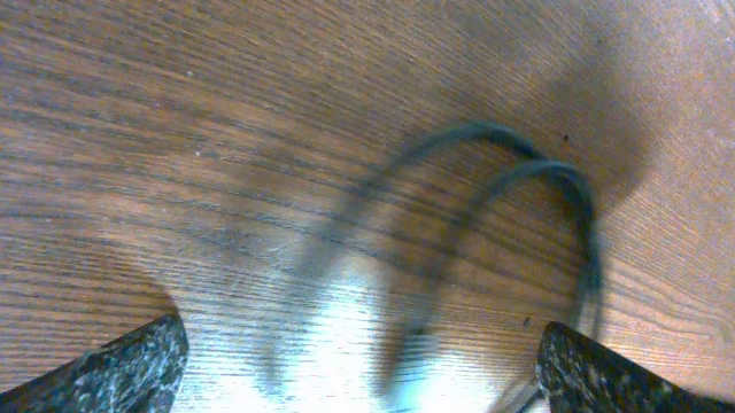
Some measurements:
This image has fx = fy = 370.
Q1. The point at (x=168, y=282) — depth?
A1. 9.4 cm

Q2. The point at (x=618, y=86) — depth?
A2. 16.8 cm

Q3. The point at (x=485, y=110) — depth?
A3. 13.2 cm

